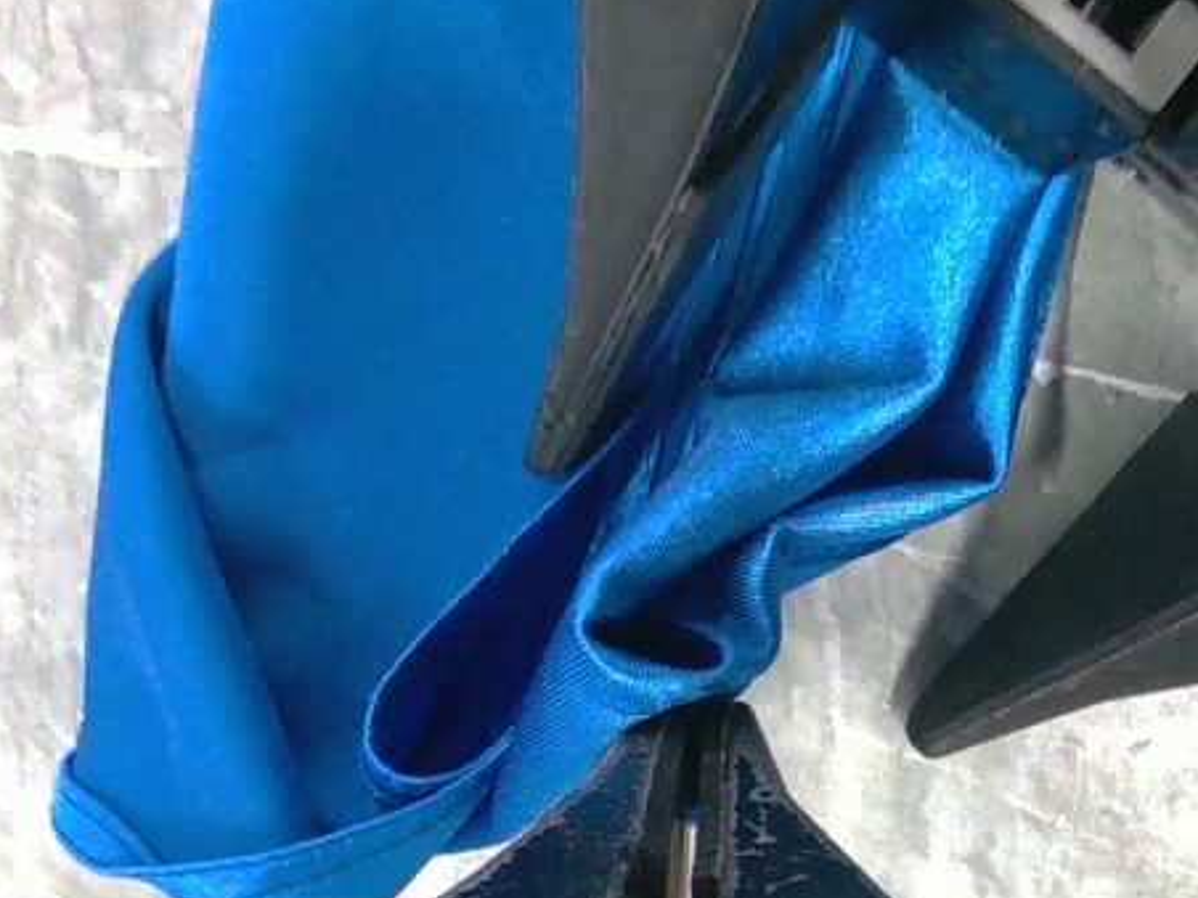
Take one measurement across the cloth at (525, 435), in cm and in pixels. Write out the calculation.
Actual span ≈ 13.9 cm
Edge pixels: (109, 382), (982, 495)
Span in pixels = sqrt((982 - 109)^2 + (495 - 382)^2) = 880 px
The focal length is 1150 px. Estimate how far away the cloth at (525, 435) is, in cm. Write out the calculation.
Distance from the camera = focal length * actual span / span in pixels = 1150 * 13.9 / 880 = 18.2 cm
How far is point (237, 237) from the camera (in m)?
0.18
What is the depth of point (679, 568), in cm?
13.9
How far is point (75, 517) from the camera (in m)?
0.21
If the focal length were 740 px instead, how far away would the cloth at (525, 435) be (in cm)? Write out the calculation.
Distance from the camera = focal length * actual span / span in pixels = 740 * 13.9 / 880 = 11.7 cm
